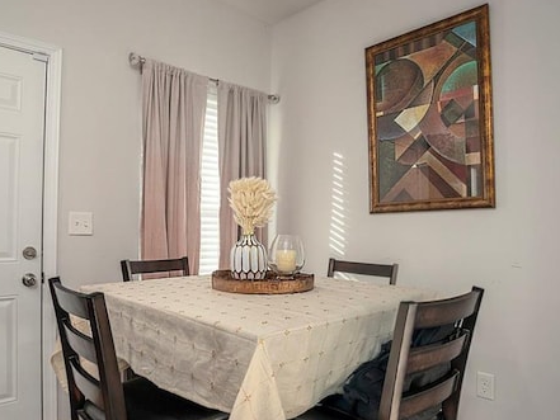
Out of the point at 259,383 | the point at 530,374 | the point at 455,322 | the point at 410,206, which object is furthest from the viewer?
the point at 410,206

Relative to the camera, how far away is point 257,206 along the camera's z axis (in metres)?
1.71

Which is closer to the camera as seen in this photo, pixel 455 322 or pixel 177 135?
pixel 455 322

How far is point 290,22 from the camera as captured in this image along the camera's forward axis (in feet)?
11.0

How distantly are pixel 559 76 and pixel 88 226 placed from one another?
2.41m

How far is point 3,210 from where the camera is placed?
7.01ft

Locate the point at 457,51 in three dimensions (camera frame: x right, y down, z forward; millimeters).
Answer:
(911, -815, 2382)

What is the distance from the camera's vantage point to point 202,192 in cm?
298

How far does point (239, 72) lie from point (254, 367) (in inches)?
102

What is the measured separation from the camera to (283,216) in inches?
130

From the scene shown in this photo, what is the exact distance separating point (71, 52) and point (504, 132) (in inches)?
88.8

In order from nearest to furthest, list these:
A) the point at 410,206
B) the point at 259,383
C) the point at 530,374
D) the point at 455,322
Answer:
1. the point at 259,383
2. the point at 455,322
3. the point at 530,374
4. the point at 410,206

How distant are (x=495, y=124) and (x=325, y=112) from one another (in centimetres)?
112

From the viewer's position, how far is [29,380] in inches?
86.4

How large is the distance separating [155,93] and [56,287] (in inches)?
66.0

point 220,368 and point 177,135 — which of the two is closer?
point 220,368

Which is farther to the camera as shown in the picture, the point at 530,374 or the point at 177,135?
the point at 177,135

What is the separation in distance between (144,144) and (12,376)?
1416mm

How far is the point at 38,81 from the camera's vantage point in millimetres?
2275

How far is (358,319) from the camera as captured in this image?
1.33 metres

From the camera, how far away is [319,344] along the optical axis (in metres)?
1.18

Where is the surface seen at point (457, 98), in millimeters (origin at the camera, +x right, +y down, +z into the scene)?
(908, -571, 2366)

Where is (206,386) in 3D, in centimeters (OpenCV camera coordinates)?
(-19, 47, 116)
